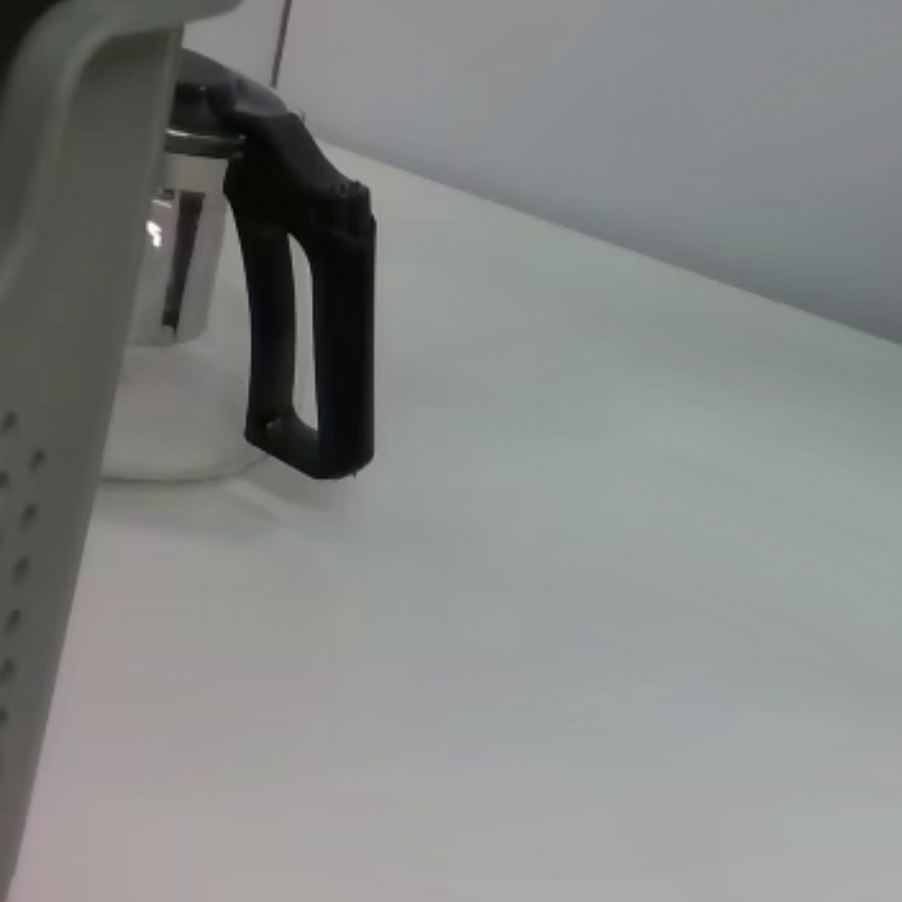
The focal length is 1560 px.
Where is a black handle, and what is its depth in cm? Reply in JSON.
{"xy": [288, 196], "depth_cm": 44.9}
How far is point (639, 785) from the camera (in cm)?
42.0
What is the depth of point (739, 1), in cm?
81.5
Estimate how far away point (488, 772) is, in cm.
40.7
